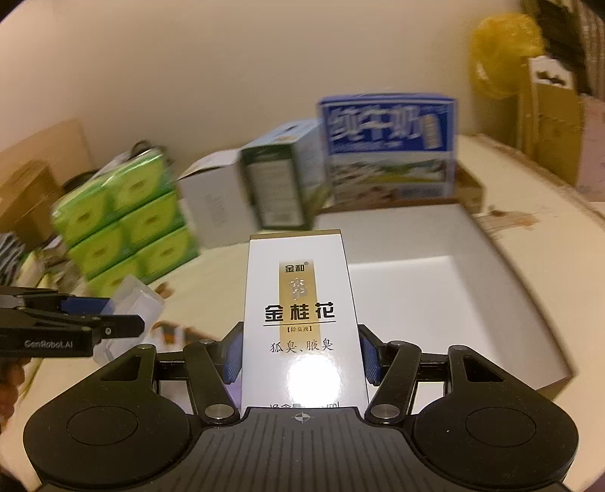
Compare the point at 514,91 with the white box floor near 446,295: which one is closer to the camera?
=> The white box floor near 446,295
Give me the depth of the dark green-and-white carton near 276,189.
=> 57.8 centimetres
Along the viewing direction, how far away is the point at 200,204?
=> 56.6 centimetres
What distance separates the point at 200,204 from the dark green-and-white carton near 276,189?
=> 16.6 centimetres
Work out how far the blue milk carton case near 390,148 is from the white box floor near 446,295.
=> 25.4 centimetres
